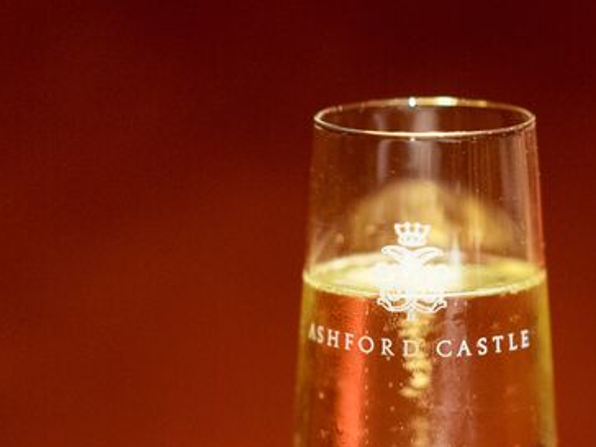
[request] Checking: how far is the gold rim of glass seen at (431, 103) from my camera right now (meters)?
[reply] 0.737m
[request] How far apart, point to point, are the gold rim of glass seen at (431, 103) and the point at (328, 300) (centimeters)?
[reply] 5.6cm
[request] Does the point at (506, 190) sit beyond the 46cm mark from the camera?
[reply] yep
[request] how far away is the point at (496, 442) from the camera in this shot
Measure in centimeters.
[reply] 71.3cm
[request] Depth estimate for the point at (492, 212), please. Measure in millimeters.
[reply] 714mm
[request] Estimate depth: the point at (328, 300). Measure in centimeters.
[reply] 71.4cm
